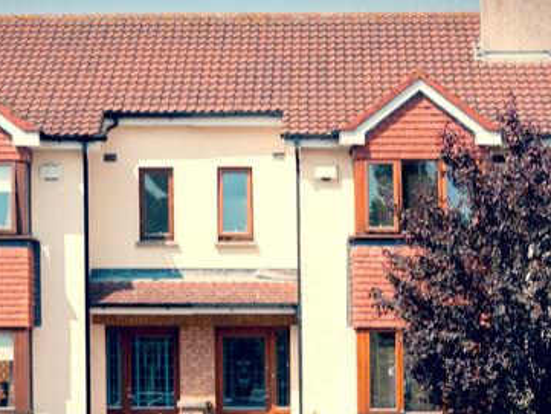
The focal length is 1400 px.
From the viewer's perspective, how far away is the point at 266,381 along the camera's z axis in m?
28.1

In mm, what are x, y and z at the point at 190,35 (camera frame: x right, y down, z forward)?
(-1879, -3757, 30651)

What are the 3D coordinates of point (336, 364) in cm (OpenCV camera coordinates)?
(120, 308, 2737)

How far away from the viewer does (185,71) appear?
29.3 metres

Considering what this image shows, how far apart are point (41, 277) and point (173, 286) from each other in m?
2.60

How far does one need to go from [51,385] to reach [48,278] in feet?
6.91

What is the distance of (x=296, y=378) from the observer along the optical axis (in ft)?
91.3

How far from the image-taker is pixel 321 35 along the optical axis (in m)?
30.6

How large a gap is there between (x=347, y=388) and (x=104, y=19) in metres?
10.2

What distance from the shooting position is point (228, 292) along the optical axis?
27.6 meters

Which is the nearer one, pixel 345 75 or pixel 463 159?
pixel 463 159

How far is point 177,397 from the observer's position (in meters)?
28.2

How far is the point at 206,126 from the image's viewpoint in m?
28.2

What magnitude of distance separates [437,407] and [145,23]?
11.2 metres

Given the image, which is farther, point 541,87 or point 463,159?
point 541,87

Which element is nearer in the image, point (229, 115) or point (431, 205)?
point (431, 205)

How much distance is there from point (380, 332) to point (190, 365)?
155 inches

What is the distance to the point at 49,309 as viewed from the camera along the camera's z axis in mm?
27481

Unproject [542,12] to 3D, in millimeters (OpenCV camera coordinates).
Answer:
(5642, -4097, 29699)

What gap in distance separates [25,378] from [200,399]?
351 cm

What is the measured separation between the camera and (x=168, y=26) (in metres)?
31.0
